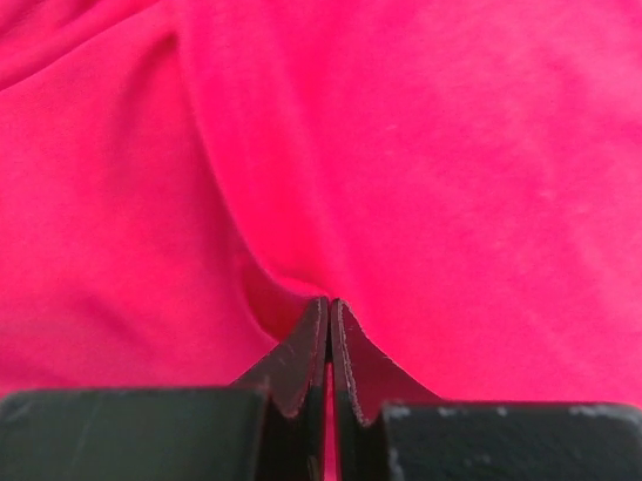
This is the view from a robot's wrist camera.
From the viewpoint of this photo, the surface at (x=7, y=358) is 157mm away.
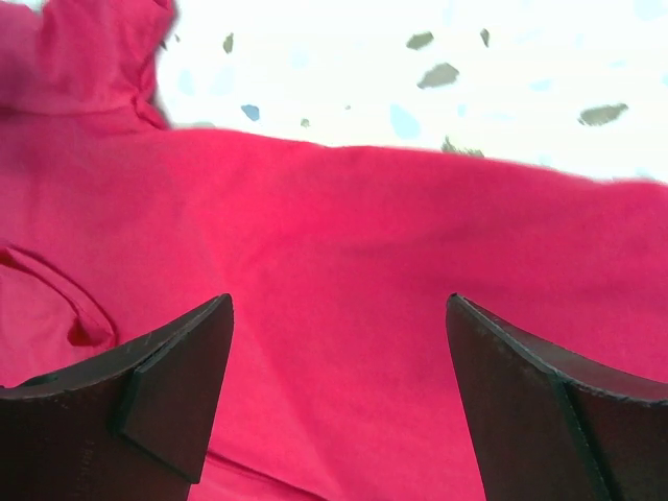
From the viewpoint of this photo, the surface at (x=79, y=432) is 64mm away.
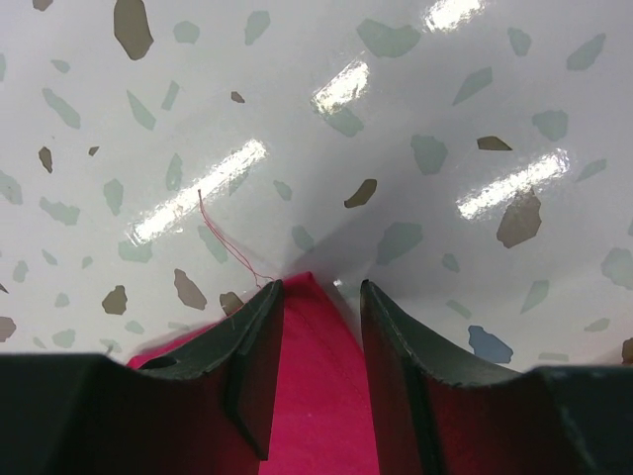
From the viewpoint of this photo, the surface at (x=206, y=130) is 139mm away.
